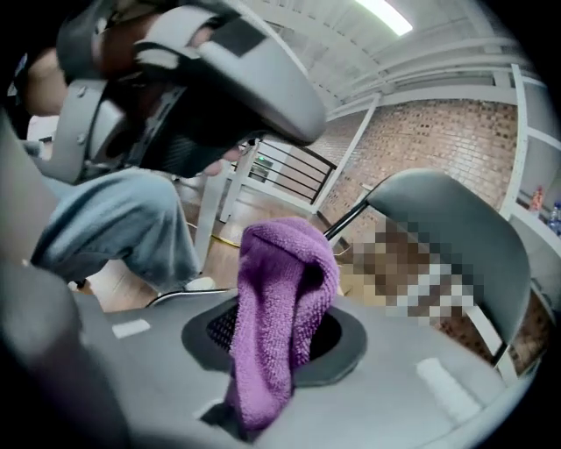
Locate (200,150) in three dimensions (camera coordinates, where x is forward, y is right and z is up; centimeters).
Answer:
(7.1, -5.0, 4.6)

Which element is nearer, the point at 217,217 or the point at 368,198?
the point at 368,198

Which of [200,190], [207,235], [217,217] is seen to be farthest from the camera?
[200,190]

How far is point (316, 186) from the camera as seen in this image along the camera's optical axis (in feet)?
7.987

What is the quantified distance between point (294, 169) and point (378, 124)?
5.320 ft

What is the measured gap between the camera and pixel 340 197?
81.29 inches

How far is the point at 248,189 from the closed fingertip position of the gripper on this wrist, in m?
2.023

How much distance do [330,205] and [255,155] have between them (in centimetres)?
151.5

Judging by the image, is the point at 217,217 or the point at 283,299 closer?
the point at 283,299

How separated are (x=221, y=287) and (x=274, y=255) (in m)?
0.628

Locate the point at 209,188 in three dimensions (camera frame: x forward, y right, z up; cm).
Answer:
(38.8, -21.7, 10.5)

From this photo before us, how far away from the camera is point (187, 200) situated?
1.035 m

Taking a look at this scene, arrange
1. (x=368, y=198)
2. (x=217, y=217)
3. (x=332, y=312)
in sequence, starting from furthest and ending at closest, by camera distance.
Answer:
1. (x=217, y=217)
2. (x=368, y=198)
3. (x=332, y=312)

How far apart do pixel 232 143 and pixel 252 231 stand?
5.8 cm

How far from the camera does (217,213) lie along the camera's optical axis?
3.558ft

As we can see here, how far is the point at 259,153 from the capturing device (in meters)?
2.046

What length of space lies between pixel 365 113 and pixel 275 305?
3.245 meters

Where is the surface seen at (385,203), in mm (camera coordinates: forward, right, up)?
(223, 215, 36)

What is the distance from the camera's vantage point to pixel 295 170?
2201mm

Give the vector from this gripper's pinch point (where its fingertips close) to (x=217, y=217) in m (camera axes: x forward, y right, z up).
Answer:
(0.928, -0.490, 0.086)

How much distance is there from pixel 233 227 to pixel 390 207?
1.000 metres

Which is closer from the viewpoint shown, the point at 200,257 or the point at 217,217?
the point at 200,257

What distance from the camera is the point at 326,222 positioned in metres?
2.196

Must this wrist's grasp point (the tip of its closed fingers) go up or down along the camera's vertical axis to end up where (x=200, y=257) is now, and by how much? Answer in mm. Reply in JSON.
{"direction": "down", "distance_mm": 102}

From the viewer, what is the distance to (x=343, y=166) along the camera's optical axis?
2.030 metres

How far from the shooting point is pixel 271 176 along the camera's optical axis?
2.268 meters

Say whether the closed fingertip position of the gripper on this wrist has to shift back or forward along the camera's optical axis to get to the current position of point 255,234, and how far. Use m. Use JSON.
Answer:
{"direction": "back", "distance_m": 0.026}
